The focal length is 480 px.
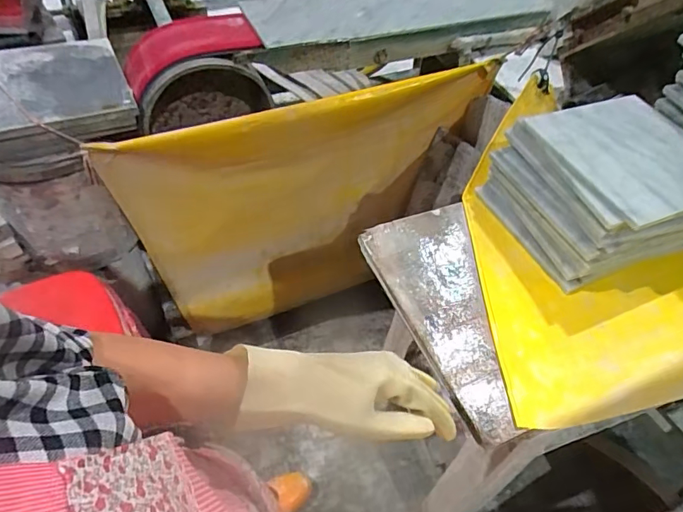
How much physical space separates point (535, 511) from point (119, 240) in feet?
3.865

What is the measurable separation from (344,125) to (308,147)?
91 mm

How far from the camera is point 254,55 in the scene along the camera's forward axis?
3.009ft

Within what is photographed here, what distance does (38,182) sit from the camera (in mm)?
893

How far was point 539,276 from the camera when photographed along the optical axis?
619mm

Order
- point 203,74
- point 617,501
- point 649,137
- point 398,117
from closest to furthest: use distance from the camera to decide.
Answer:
point 649,137, point 203,74, point 398,117, point 617,501

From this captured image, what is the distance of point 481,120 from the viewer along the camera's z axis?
3.605 feet

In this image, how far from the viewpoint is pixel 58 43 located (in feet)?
3.434

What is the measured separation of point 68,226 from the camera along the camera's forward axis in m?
1.001

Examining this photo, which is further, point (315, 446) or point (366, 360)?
point (315, 446)

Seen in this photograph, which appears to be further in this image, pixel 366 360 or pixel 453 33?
pixel 453 33

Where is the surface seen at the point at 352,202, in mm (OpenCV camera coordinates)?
(29, -136, 1207)

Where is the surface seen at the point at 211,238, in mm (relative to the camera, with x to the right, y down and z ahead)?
(-303, -41, 1131)

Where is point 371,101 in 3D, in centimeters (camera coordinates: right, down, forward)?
(6.2, -31.7, 97.6)

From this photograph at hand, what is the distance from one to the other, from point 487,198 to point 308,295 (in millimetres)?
742

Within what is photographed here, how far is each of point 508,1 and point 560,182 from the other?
929mm

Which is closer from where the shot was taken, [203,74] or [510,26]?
[203,74]

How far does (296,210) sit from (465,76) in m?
0.485

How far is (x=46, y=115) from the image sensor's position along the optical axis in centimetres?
83.3

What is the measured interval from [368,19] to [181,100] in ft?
1.471

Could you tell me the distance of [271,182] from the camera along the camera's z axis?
107.4 centimetres

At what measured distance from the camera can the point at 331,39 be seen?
983 mm

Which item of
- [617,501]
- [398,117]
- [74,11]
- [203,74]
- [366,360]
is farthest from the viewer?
[74,11]
